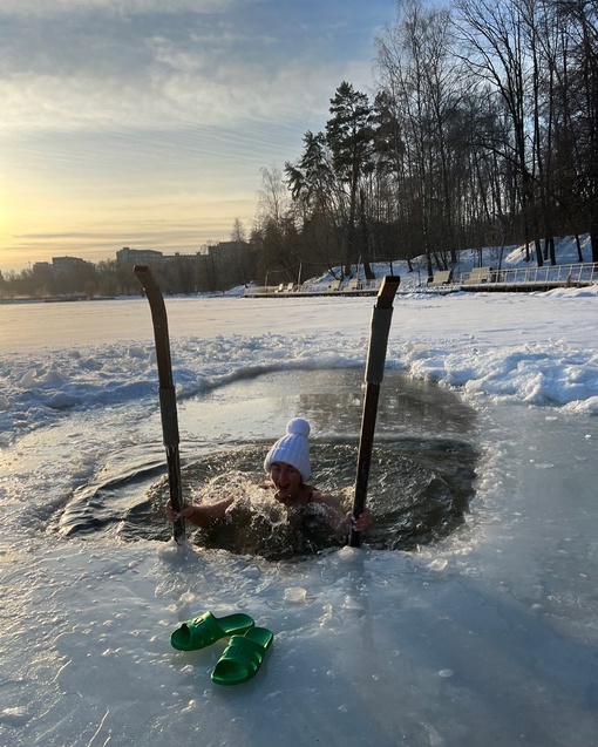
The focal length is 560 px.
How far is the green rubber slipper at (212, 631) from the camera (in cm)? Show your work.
Edges: (171, 646), (250, 616)
True size parallel to the image plane ≈ 30.9 cm
Size in the image = √((250 − 171)² + (646 − 616)²) = 85 px
Distance = focal length × true size ÷ size in the image = 560 × 30.9 ÷ 85 = 203.6 cm
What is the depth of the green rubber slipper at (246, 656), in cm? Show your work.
Edges: (259, 626), (225, 685)
True size parallel to the image plane ≈ 22.9 cm
Size in the image = √((259 − 225)² + (685 − 626)²) = 68 px
Distance = focal length × true size ÷ size in the image = 560 × 22.9 ÷ 68 = 188.6 cm
